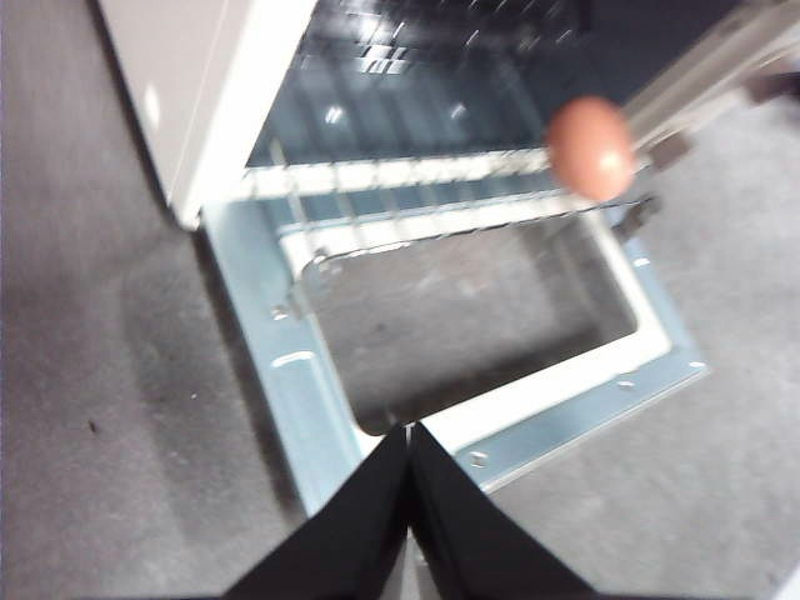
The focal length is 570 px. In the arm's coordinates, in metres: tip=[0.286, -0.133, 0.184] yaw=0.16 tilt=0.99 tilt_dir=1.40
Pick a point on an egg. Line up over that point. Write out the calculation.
Egg: at (590, 149)
Spot straight below the gripper: (250, 545)
Offset right in the image ≈ 0.143 m
Offset up in the image ≈ 0.206 m
Image right, in the arm's axes = (cos(yaw), sin(yaw)) = (cos(0.16), sin(0.16)) = (0.987, 0.159)
Image up, in the arm's axes = (-sin(yaw), cos(yaw)) = (-0.159, 0.987)
Move = offset right × image right + offset up × image up = 0.143 × (0.987, 0.159) + 0.206 × (-0.159, 0.987) = (0.108, 0.226) m
New position = tip + move = (0.286, -0.133) + (0.108, 0.226) = (0.394, 0.093) m
Length of the move = √(0.108² + 0.226²) = 0.250 m
Lined up to begin with (within 0.02 m)? 0.250 ≥ 0.02, so no
